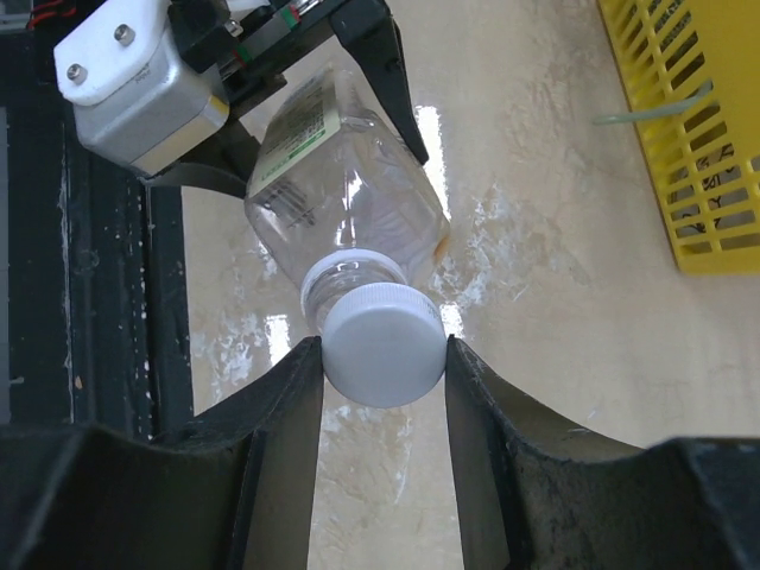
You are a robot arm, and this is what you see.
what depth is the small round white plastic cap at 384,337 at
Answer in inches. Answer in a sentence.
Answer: The depth of the small round white plastic cap at 384,337 is 5.4 in.
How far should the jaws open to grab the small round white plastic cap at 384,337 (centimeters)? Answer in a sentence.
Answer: The span of the small round white plastic cap at 384,337 from edge to edge is 3.7 cm.
